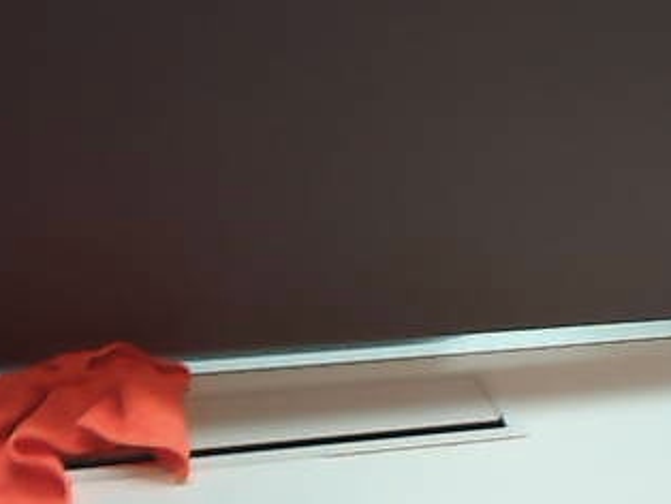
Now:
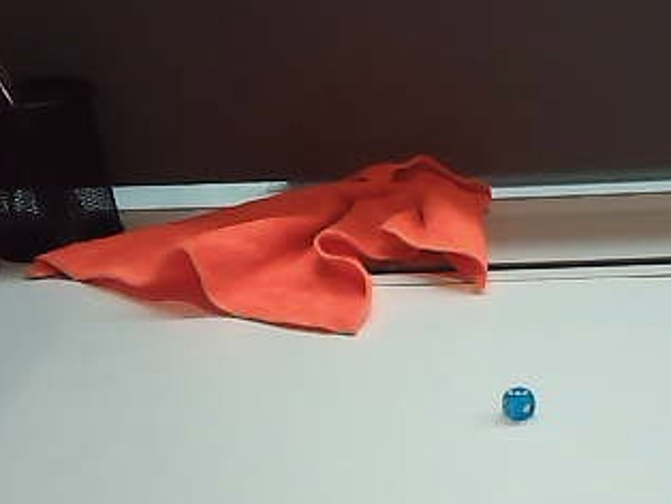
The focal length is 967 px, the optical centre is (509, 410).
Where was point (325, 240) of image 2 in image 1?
[19, 441]
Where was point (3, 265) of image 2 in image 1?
out of view
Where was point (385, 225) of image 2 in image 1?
[82, 419]
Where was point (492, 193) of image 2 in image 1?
[191, 369]
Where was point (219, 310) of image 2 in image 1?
out of view
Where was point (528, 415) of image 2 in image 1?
out of view
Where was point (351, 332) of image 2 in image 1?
out of view
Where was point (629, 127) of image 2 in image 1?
[318, 309]
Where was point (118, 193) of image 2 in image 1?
out of view
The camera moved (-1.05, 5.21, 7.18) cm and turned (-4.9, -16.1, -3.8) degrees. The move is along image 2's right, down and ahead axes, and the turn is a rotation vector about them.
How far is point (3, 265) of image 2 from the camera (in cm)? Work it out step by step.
Match in image 1: out of view, so can't triangulate
Depth ≈ 62.3 cm
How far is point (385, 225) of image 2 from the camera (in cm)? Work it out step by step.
Match in image 1: (82, 419)
Lens distortion: small
With the camera's turn undone = (82, 419) rotated by (4.9, 16.1, 3.8) degrees = (380, 321)
Disparity in y = 321 - 225 = 96 px
Pixels from centre = 321 - 410 = -89 px
Depth = (focal length × move down - pixels from centre × move ahead) / disparity = (967 × 5.21 - (-89) × 7.18) / 96 = (5038.07 - (-639.02)) / 96 = 5677.09 / 96 = 59.1 cm
